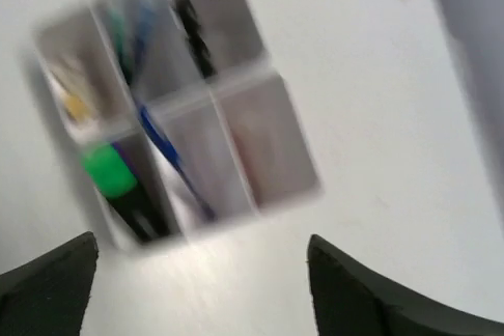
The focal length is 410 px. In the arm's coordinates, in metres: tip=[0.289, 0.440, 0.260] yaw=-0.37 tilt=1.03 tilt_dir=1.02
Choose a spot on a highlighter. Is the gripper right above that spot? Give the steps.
Highlighter: at (106, 170)
Spot straight below the gripper: (141, 244)
Error right in the picture ≈ -0.033 m
Error up in the picture ≈ 0.052 m
Picture right, in the arm's axes = (cos(yaw), sin(yaw)) = (cos(-0.37), sin(-0.37)) = (0.932, -0.362)
Picture up, in the arm's axes = (-sin(yaw), cos(yaw)) = (0.362, 0.932)
Move = error right × picture right + error up × picture up = -0.033 × (0.932, -0.362) + 0.052 × (0.362, 0.932) = (-0.012, 0.060) m
New position = tip + move = (0.289, 0.440) + (-0.012, 0.060) = (0.277, 0.500) m
Length of the move = √((-0.012)² + 0.060²) = 0.061 m
Lined up (within 0.02 m)? 0.061 ≥ 0.02, so no
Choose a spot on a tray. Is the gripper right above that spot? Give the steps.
Tray: at (275, 149)
Spot straight below the gripper: (141, 244)
Error right in the picture ≈ 0.097 m
Error up in the picture ≈ 0.075 m
Picture right, in the arm's axes = (cos(yaw), sin(yaw)) = (cos(-0.37), sin(-0.37)) = (0.932, -0.362)
Picture up, in the arm's axes = (-sin(yaw), cos(yaw)) = (0.362, 0.932)
Move = error right × picture right + error up × picture up = 0.097 × (0.932, -0.362) + 0.075 × (0.362, 0.932) = (0.118, 0.035) m
New position = tip + move = (0.289, 0.440) + (0.118, 0.035) = (0.407, 0.475) m
Length of the move = √(0.118² + 0.035²) = 0.123 m
Lined up (within 0.02 m)? 0.123 ≥ 0.02, so no
